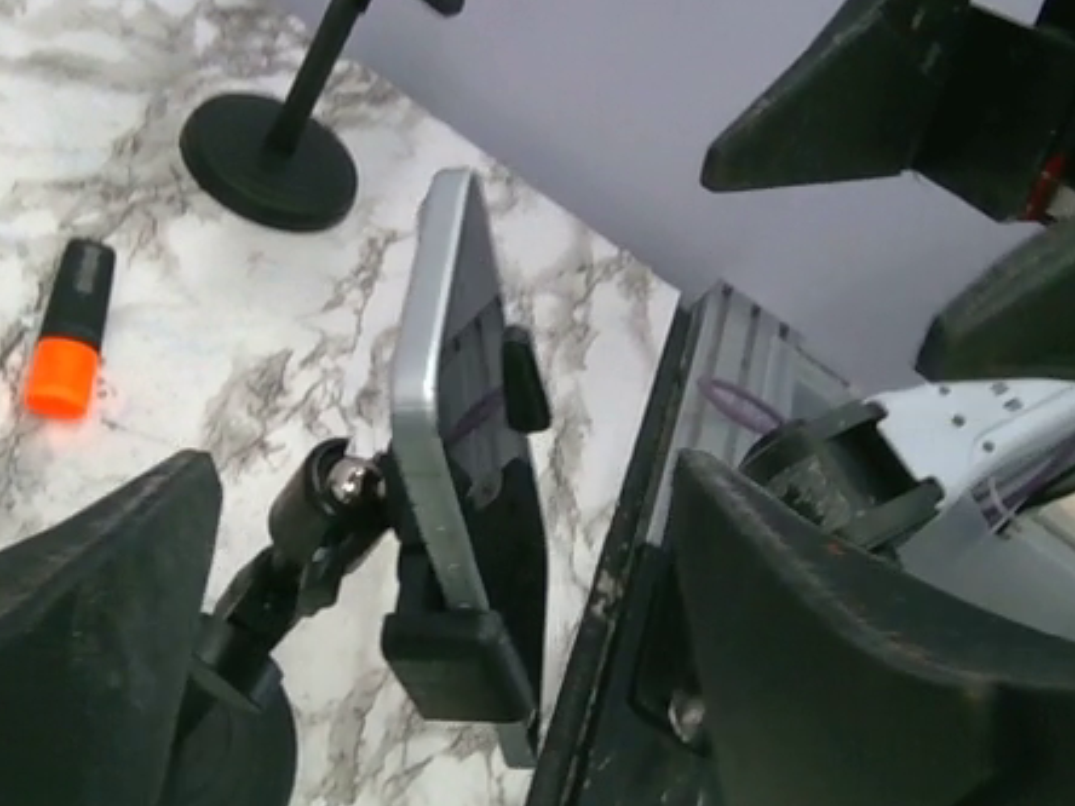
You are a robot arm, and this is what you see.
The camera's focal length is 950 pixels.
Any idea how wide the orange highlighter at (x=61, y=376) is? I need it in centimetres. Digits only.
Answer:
2.6
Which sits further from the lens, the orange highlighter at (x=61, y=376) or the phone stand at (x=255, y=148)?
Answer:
phone stand
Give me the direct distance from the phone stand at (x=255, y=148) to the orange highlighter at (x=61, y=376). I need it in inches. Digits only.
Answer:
8.6
